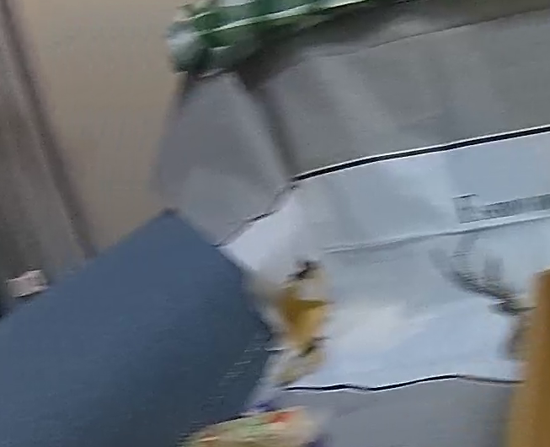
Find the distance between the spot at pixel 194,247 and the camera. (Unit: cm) 64.0 cm
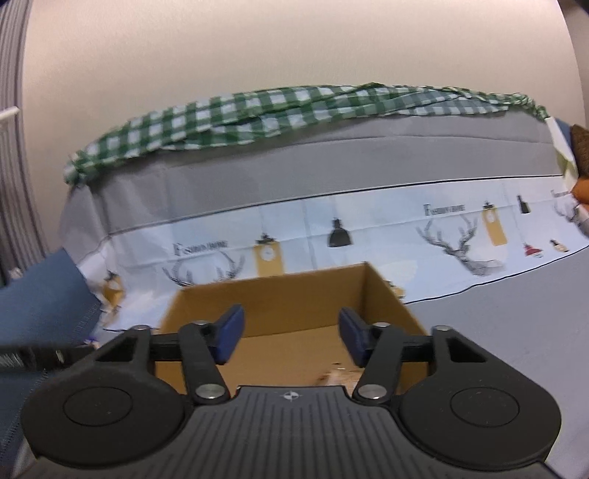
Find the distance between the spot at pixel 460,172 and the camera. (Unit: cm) 63.9 cm
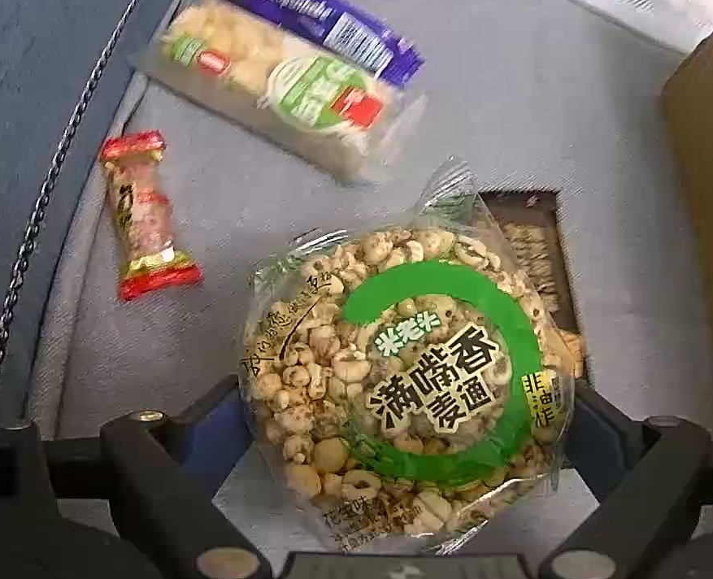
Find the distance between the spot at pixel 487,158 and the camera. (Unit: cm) 27.2 cm
